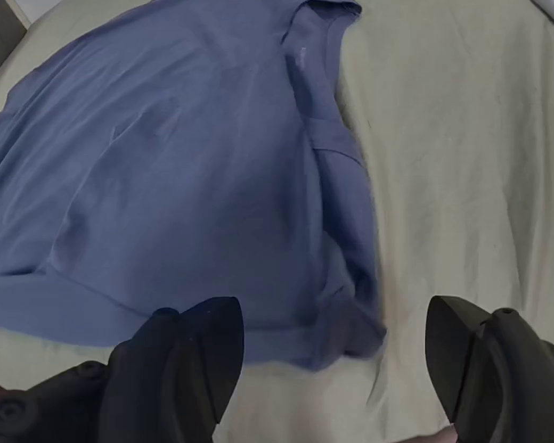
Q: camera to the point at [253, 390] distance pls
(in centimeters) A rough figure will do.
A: The z-distance from the camera to the point at [253, 390] is 15 cm.
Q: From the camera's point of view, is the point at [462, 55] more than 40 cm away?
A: no
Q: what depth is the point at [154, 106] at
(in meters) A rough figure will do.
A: Along the camera's viewing axis, the point at [154, 106] is 0.25 m out.
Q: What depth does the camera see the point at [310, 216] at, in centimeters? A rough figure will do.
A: The point at [310, 216] has a depth from the camera of 16 cm.
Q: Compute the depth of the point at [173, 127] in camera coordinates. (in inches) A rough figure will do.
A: In camera coordinates, the point at [173, 127] has a depth of 9 in.
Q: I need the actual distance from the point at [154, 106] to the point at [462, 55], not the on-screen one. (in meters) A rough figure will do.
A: The 3D distance between the point at [154, 106] and the point at [462, 55] comes to 0.27 m.
